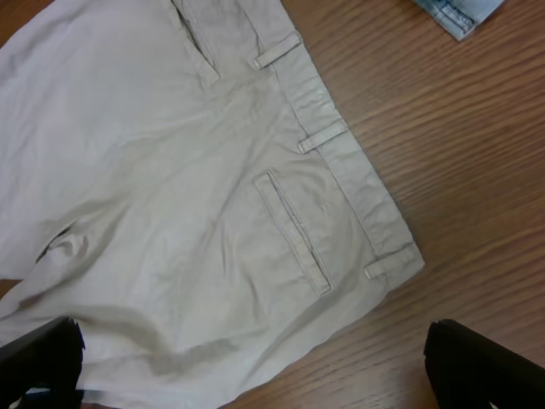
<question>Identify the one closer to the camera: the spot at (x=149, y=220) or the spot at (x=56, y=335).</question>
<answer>spot at (x=56, y=335)</answer>
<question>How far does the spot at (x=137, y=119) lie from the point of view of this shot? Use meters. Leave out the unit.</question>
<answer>0.440</answer>
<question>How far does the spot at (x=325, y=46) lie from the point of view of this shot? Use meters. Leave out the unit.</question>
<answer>0.391</answer>
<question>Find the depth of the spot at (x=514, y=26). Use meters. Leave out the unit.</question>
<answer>0.352</answer>
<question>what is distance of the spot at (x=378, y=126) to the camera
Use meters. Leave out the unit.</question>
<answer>0.380</answer>
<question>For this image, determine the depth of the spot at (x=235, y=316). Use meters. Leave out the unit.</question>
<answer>0.418</answer>
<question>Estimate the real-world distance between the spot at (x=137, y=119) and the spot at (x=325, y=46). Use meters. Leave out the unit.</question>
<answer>0.234</answer>
